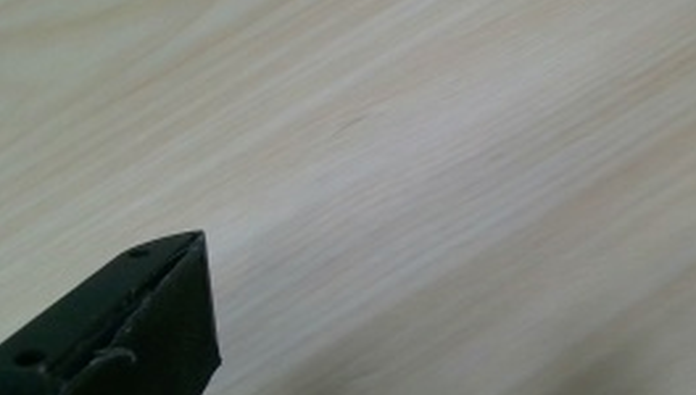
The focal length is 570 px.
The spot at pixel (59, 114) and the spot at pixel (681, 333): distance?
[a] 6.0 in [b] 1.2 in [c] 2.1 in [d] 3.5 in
[a] 6.0 in
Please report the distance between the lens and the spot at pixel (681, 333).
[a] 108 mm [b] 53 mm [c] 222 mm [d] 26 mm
[a] 108 mm
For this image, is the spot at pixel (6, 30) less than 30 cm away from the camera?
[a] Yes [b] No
[a] Yes
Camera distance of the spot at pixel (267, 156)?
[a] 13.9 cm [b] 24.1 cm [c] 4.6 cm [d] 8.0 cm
[a] 13.9 cm
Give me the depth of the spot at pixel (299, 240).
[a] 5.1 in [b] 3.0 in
[a] 5.1 in
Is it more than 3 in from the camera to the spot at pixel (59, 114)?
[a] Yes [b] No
[a] Yes
